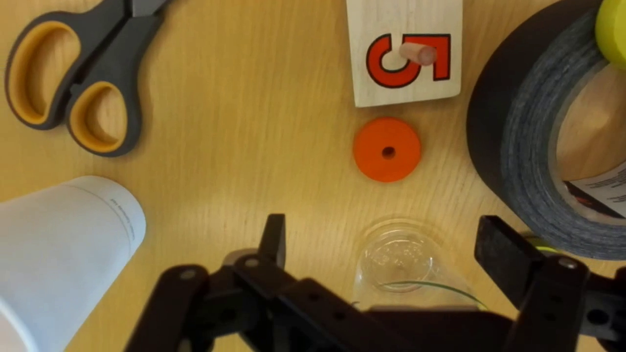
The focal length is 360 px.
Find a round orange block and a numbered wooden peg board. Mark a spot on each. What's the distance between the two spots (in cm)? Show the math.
Round orange block: at (388, 145), depth ~ 19.3 cm
Numbered wooden peg board: at (388, 22), depth ~ 17.0 cm
Offset in the image plane ~ 5.7 cm
Depth offset = 19.3 - 17.0 = 2.3 cm
Distance = sqrt(offset in the image plane**2 + depth offset**2) = sqrt(5.7**2 + 2.3**2) = 6.1 cm
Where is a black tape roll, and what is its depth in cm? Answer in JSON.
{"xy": [546, 60], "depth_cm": 13.6}
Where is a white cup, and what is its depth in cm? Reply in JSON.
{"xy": [72, 226], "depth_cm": 17.5}
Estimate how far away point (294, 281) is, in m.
0.100
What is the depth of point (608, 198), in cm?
17.0
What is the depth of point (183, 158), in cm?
21.4
